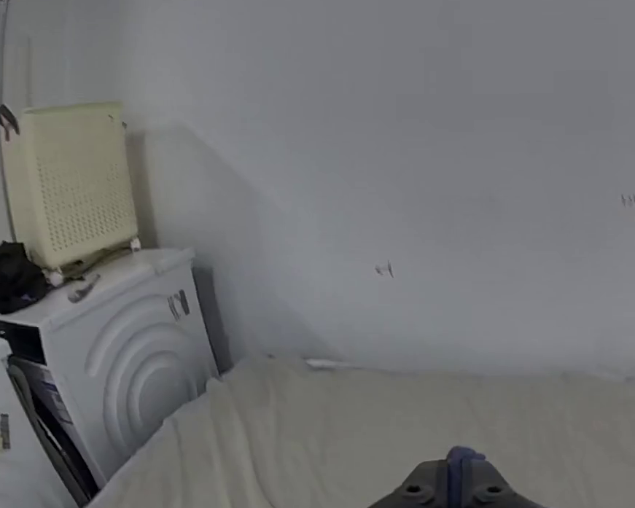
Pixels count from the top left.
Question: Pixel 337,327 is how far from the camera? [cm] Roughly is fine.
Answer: I'd estimate 126 cm.

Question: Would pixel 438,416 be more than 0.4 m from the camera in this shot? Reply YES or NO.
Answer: YES

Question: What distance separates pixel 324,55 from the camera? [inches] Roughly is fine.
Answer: It's 42 in away.

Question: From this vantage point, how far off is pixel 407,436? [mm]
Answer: The camera is 802 mm from pixel 407,436.

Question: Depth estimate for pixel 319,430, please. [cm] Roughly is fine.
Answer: Close to 88 cm.

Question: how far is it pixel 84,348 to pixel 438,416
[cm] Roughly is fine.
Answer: About 86 cm, straight-line.

